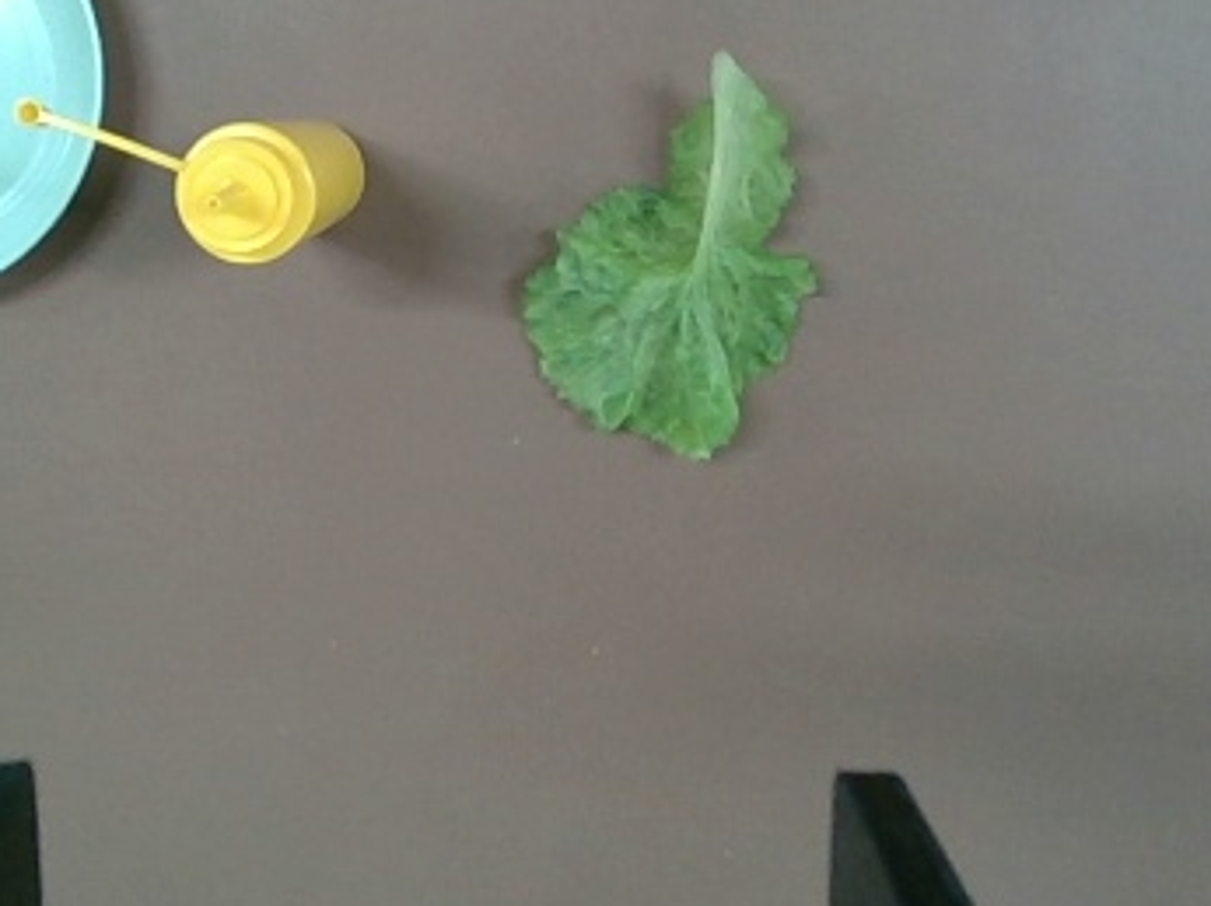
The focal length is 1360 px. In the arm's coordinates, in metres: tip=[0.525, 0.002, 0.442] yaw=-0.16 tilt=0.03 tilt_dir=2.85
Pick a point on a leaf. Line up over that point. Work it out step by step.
Leaf: pixel (663, 306)
Where the gripper would land: (534, 333)
Gap right in the image ≈ 0.057 m
Gap up in the image ≈ 0.012 m
Image right, in the arm's axes = (cos(yaw), sin(yaw)) = (cos(-0.16), sin(-0.16)) = (0.987, -0.159)
Image up, in the arm's axes = (-sin(yaw), cos(yaw)) = (0.159, 0.987)
Move = gap right * image right + gap up * image up = 0.057 * (0.987, -0.159) + 0.012 * (0.159, 0.987) = (0.058, 0.003) m
New position = tip + move = (0.525, 0.002) + (0.058, 0.003) = (0.583, 0.005) m
Length of the move = sqrt(0.058^2 + 0.003^2) = 0.058 m
Lined up before the move (within 0.02 m)? 0.058 >= 0.02, so no
